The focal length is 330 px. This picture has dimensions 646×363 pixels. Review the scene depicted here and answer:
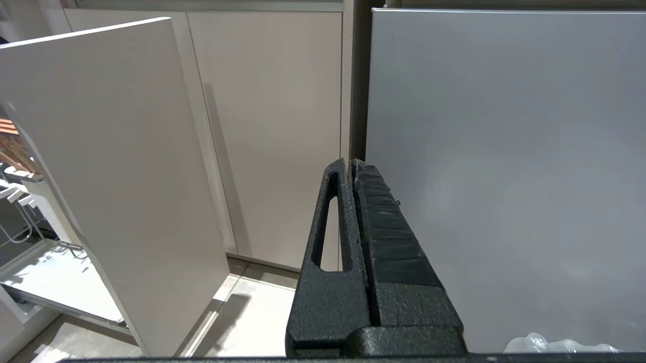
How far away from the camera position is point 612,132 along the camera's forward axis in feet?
1.491

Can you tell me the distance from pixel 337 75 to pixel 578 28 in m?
0.355

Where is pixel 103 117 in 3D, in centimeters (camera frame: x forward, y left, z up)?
(49.3, 33.6, 9.9)

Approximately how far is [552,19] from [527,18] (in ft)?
0.097

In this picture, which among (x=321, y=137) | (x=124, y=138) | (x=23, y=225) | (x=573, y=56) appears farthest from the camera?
(x=23, y=225)

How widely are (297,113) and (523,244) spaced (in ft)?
1.646

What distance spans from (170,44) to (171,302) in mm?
539

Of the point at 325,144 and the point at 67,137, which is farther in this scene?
the point at 325,144

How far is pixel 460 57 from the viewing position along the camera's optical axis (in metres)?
0.471

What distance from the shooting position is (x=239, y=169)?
812mm

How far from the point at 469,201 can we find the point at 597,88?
24.5 centimetres

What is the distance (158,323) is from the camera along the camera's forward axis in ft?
2.253

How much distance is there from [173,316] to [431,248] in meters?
0.588

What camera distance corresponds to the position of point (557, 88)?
0.448m

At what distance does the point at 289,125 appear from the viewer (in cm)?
69.8

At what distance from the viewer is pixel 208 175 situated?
0.857m

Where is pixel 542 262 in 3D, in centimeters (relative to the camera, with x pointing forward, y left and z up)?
(60.0, -40.7, -14.9)

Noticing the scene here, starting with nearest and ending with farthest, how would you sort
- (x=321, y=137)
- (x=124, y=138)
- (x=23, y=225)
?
1. (x=124, y=138)
2. (x=321, y=137)
3. (x=23, y=225)

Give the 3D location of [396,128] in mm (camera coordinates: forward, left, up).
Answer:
(561, -125, 93)

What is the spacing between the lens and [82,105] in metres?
0.459

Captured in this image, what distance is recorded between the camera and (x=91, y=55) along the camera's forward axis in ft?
1.510

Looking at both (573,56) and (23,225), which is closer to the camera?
(573,56)

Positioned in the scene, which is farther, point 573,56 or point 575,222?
point 575,222
